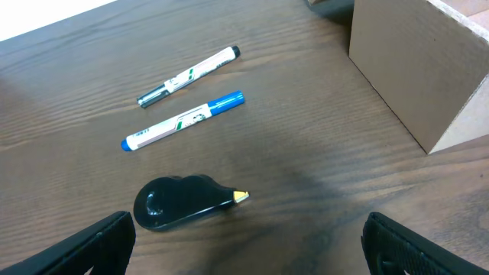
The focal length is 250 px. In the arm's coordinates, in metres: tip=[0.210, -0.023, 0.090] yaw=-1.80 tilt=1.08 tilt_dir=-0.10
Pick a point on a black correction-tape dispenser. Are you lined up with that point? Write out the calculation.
Black correction-tape dispenser: at (176, 199)
Where the gripper would land if lowered straight down: (276, 264)
Gap right in the picture ~ -0.079 m
Gap up in the picture ~ 0.048 m
Picture right, in the arm's axes = (cos(yaw), sin(yaw)) = (cos(-1.80), sin(-1.80)) = (-0.227, -0.974)
Picture up, in the arm's axes = (-sin(yaw), cos(yaw)) = (0.974, -0.227)
Move = gap right * picture right + gap up * picture up = -0.079 * (-0.227, -0.974) + 0.048 * (0.974, -0.227) = (0.065, 0.066) m
New position = tip + move = (0.210, -0.023) + (0.065, 0.066) = (0.275, 0.043) m
Length of the move = sqrt(0.065**2 + 0.066**2) = 0.093 m
Lined up (within 0.02 m)? 0.093 >= 0.02, so no
